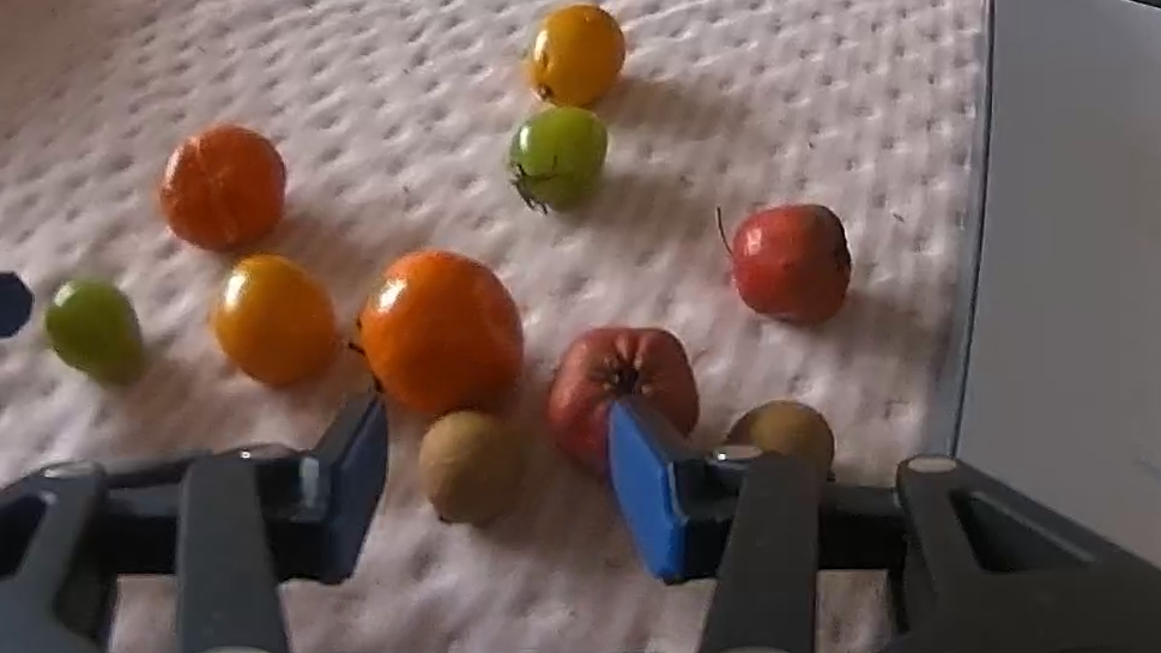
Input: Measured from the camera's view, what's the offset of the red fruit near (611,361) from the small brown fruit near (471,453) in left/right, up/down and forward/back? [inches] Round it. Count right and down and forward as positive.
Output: [1, -1, 0]
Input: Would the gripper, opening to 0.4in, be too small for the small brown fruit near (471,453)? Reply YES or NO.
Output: YES
